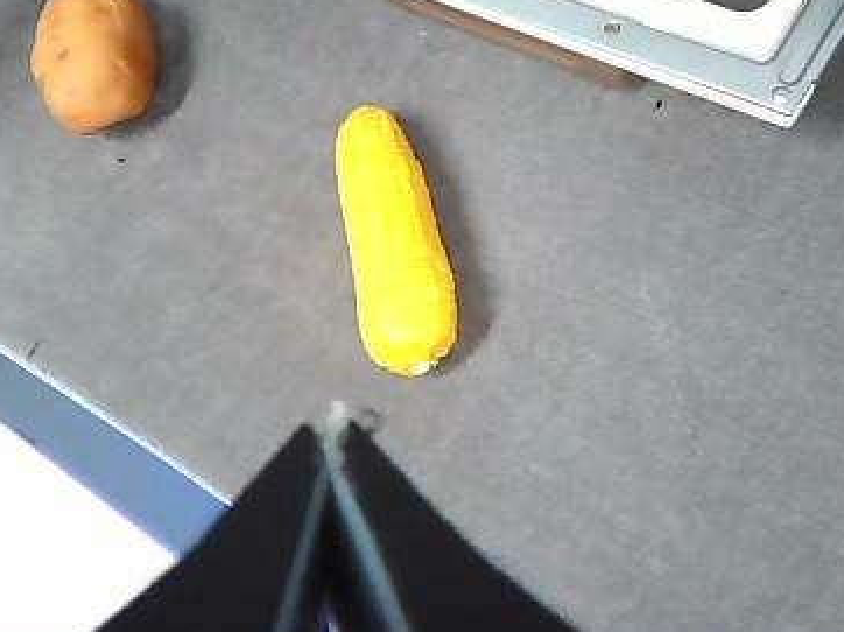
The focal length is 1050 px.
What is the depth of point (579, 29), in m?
0.461
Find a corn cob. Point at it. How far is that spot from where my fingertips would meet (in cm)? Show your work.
Where the fingertips would meet: at (332, 449), depth ≈ 13.4 cm
Corn cob: at (399, 262), depth ≈ 45.4 cm
Ahead = object depth - fingertip depth = 45.4 - 13.4 = 32.0 cm
Right of the fingertips ≈ 2.9 cm
Down from the fingertips ≈ -1.9 cm
Distance = √(ahead² + right² + down²) = √(32.0² + 2.9² + (-1.9)²) = 32.2 cm
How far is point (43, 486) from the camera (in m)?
0.509
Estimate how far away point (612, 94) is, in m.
0.498
